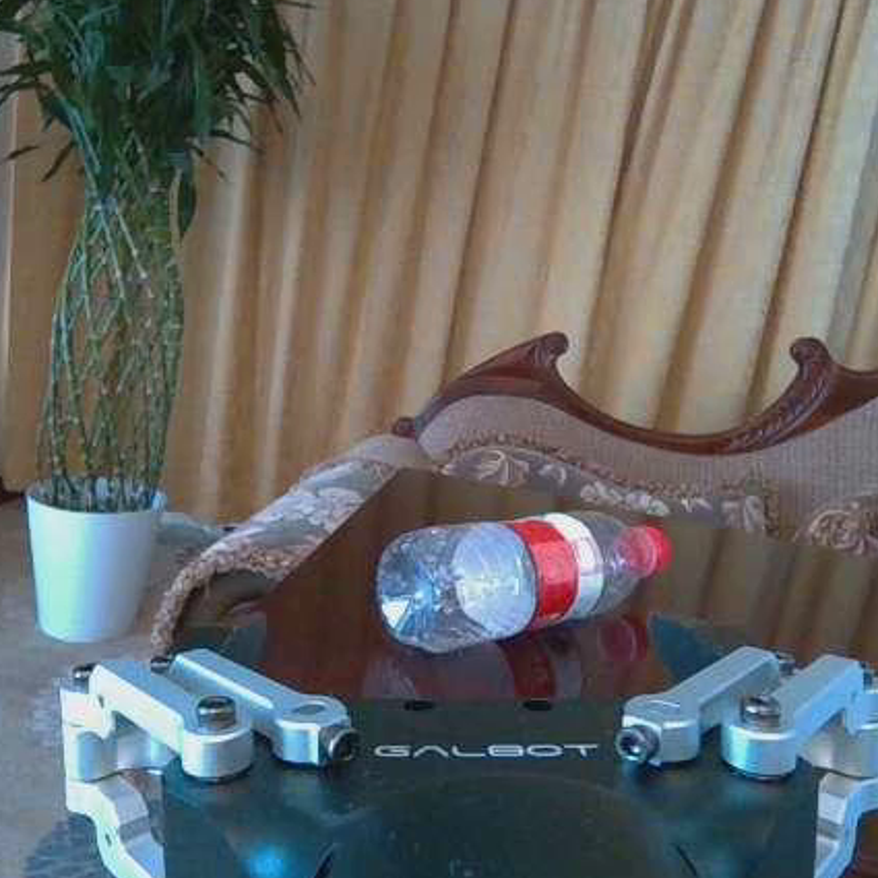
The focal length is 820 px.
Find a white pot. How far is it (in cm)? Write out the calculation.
Location: (91, 558)
Edge pixels: (34, 564), (148, 569)
Apparent size = sqrt((148 - 34)^2 + (569 - 564)^2) = 114 px
True size: about 26.1 cm
Distance from the camera = focal length * true size / apparent size = 820 * 26.1 / 114 = 187.7 cm
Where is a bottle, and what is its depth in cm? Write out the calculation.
Location: (459, 585)
Edge pixels: (512, 520), (536, 627)
Apparent size = sqrt((536 - 512)^2 + (627 - 520)^2) = 110 px
True size: about 5.8 cm
Distance from the camera = focal length * true size / apparent size = 820 * 5.8 / 110 = 43.2 cm
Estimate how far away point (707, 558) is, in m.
0.630
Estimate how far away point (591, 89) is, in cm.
225.5
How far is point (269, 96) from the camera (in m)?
2.067
